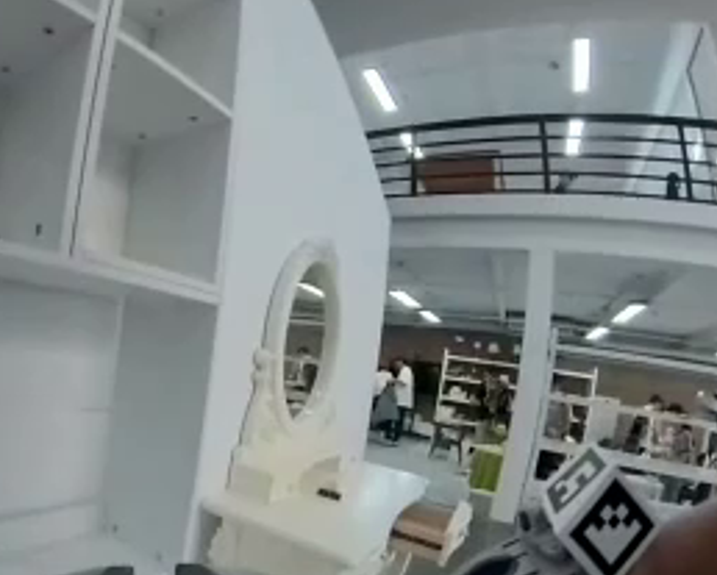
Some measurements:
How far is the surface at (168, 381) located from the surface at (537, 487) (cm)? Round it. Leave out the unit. 432
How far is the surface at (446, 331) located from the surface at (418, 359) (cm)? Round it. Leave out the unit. 55
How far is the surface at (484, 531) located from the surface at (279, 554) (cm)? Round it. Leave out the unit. 323
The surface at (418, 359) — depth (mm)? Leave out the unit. 6454
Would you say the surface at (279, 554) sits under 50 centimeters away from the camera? no
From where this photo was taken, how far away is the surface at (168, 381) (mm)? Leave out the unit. 662
